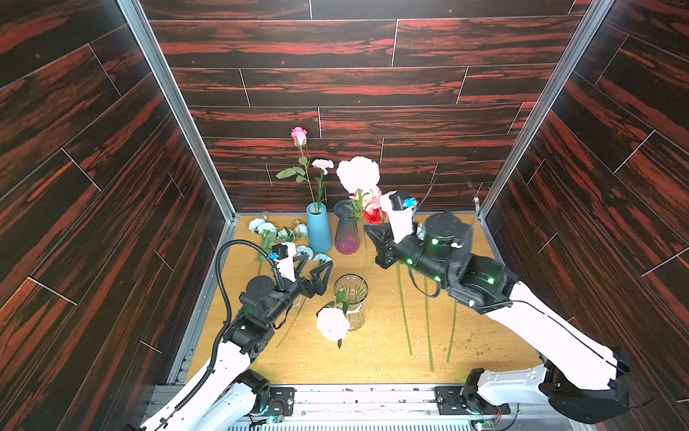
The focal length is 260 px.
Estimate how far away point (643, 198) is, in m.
0.583
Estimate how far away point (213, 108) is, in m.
0.878
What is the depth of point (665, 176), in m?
0.542
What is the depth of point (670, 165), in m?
0.534
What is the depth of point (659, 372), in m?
0.563
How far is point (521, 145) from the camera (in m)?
0.966
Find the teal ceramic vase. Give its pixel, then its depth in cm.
(319, 236), 100.4 cm
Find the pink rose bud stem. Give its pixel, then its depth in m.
(299, 134), 0.861 m
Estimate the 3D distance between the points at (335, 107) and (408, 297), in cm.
70.6
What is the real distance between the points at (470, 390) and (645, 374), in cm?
37.2
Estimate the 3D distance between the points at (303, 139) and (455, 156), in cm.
58.5
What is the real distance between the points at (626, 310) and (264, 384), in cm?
89.0
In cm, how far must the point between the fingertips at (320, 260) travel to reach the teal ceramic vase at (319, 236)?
30.3
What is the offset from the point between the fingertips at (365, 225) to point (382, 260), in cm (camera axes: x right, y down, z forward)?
2.5, 7.1, -7.3
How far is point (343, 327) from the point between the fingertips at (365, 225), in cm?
22.0
